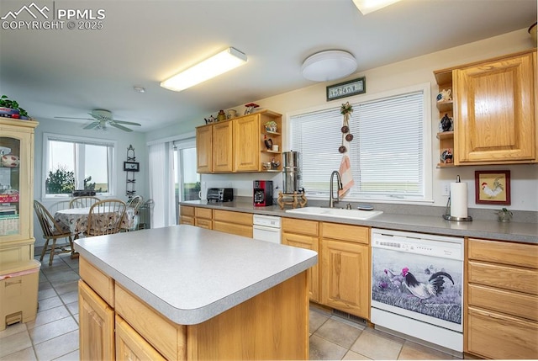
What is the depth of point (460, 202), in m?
1.925
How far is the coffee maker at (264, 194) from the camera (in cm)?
321.7
